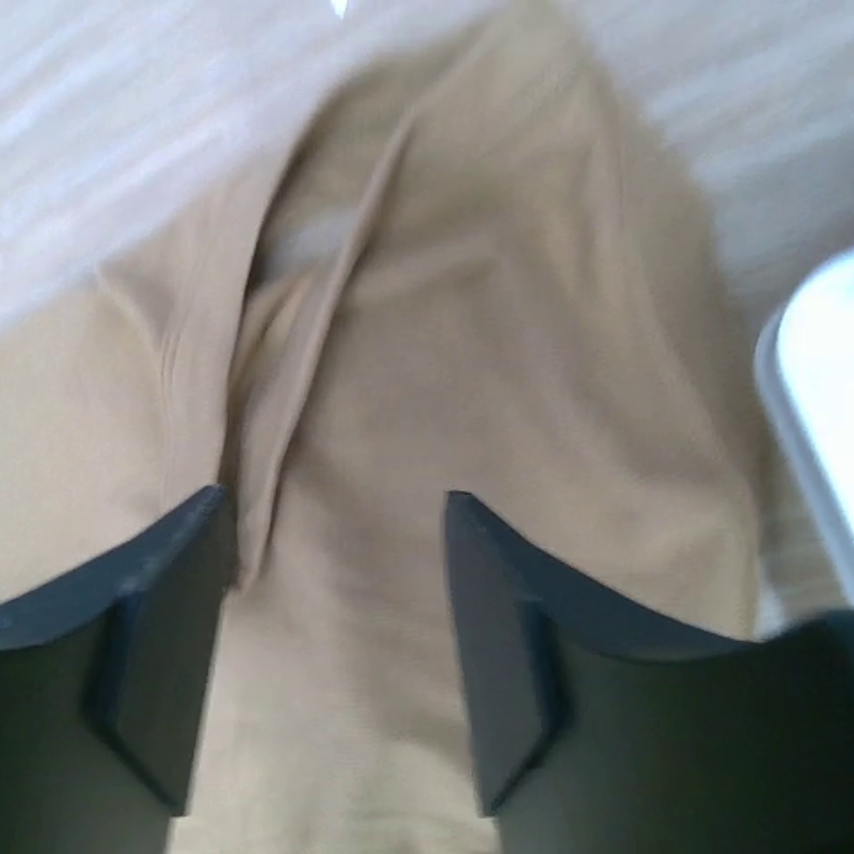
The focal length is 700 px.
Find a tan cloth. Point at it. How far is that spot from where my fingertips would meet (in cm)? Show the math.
Where the fingertips would meet: at (332, 510), depth ~ 14.9 cm
Tan cloth: at (483, 312), depth ~ 20.9 cm
Ahead = object depth - fingertip depth = 20.9 - 14.9 = 6.0 cm
Right of the fingertips ~ 4.4 cm
Down from the fingertips ~ -5.2 cm
Total distance = sqrt(ahead**2 + right**2 + down**2) = sqrt(6.0**2 + 4.4**2 + (-5.2)**2) = 9.1 cm
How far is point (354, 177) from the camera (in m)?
0.220
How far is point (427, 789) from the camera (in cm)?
23.1
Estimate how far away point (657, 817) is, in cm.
5.7
